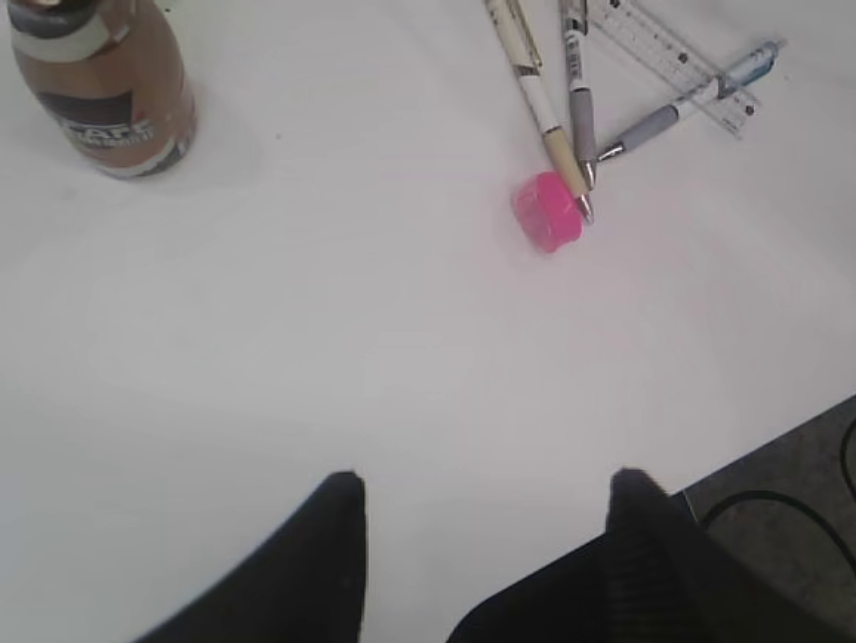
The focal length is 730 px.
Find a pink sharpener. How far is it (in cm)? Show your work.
Location: (548, 214)
Endpoints: (531, 180), (563, 244)
Size in pixels = √((563 − 531)² + (244 − 180)²) = 72 px
Actual size ≈ 3.6 cm
Distance from the camera = focal length × actual size ÷ size in pixels = 730 × 3.6 ÷ 72 = 36.5 cm
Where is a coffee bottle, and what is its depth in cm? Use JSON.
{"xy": [99, 60], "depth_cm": 25.0}
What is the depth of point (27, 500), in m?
0.32
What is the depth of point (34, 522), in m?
0.32
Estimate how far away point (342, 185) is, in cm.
37.2
